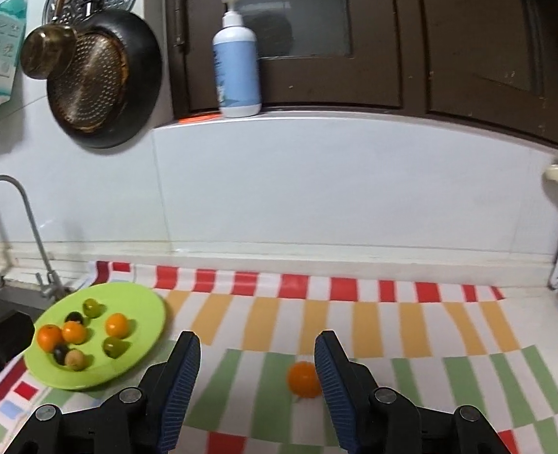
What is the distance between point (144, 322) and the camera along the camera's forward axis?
0.357m

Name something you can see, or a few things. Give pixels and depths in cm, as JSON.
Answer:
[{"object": "orange", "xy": [304, 379], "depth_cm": 25.6}, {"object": "striped cloth", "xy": [399, 342], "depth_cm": 33.2}, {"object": "green plate", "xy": [144, 308], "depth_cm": 38.4}]

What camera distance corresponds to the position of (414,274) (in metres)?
0.429

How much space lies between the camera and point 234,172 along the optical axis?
41.9 centimetres

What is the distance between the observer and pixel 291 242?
1.485 ft

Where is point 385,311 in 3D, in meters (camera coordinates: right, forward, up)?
(0.150, 0.388, -0.114)

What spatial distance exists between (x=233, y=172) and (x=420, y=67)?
13.29 inches

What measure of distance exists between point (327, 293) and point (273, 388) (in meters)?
0.182

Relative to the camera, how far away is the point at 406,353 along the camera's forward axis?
0.313 meters

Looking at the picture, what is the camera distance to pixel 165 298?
1.408 feet

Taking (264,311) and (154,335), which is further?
(264,311)

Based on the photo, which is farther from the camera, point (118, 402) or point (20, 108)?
point (20, 108)

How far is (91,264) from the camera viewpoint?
0.485m

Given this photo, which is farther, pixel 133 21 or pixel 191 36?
pixel 191 36

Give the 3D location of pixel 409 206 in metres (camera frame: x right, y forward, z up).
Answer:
(0.191, 0.410, 0.033)

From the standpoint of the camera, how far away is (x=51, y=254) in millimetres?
504

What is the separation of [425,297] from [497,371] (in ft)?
0.539

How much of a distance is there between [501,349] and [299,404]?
11.10 inches
